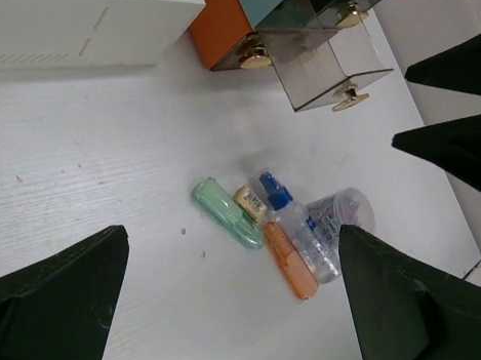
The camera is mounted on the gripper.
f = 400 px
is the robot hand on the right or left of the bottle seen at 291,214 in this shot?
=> left
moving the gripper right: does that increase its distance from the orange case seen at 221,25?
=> yep
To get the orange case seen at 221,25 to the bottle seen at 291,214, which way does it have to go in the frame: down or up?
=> down
